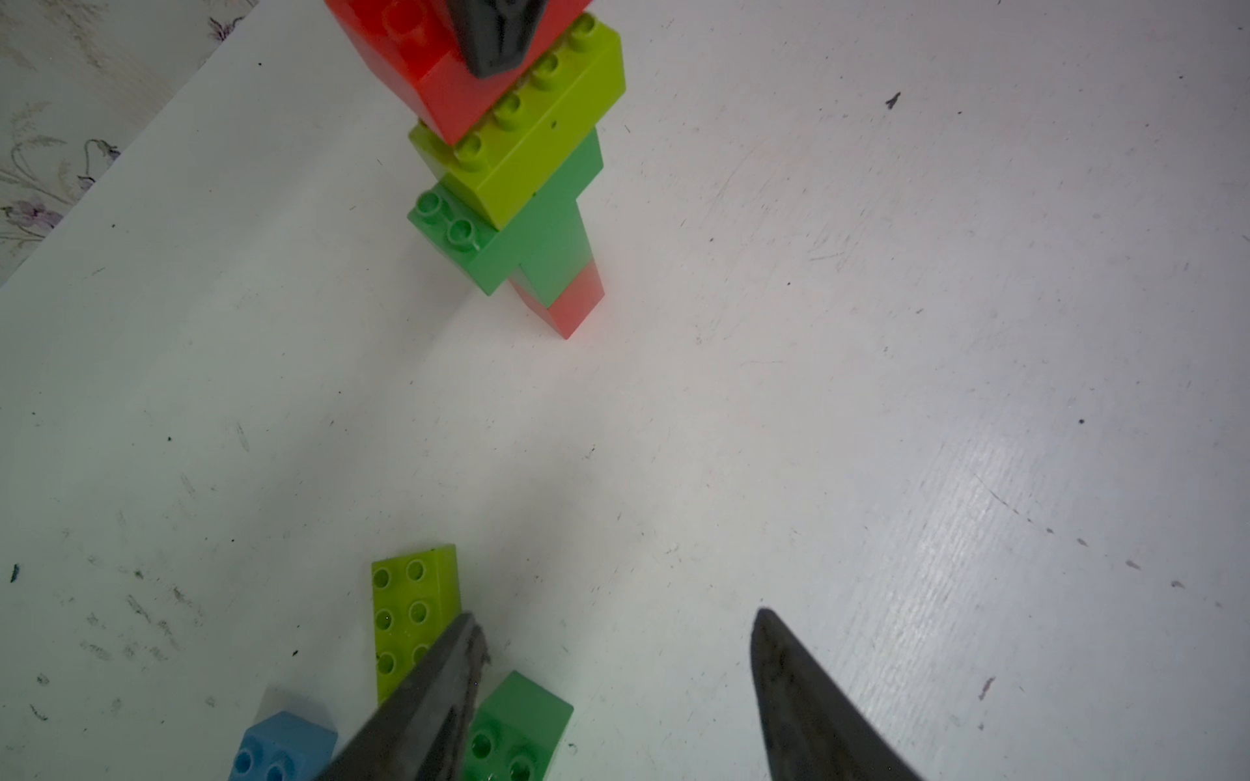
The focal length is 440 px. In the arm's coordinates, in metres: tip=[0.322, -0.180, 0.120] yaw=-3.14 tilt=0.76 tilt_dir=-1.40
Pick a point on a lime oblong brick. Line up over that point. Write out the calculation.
Lime oblong brick: pixel (497, 169)
Going straight down, the gripper lands at: (657, 571)
Error right in the image ≈ -0.034 m
Error up in the image ≈ 0.112 m
Image right, in the arm's axes = (cos(yaw), sin(yaw)) = (cos(-3.14), sin(-3.14)) = (-1.000, -0.002)
Image up, in the arm's axes = (-sin(yaw), cos(yaw)) = (0.002, -1.000)
Move = error right * image right + error up * image up = -0.034 * (-1.000, -0.002) + 0.112 * (0.002, -1.000) = (0.034, -0.112) m
Target = tip + move = (0.322, -0.180) + (0.034, -0.112) = (0.356, -0.292) m
Distance to move = sqrt(0.034^2 + (-0.112)^2) = 0.117 m
Lined up before moving (within 0.02 m)? 0.117 >= 0.02, so no
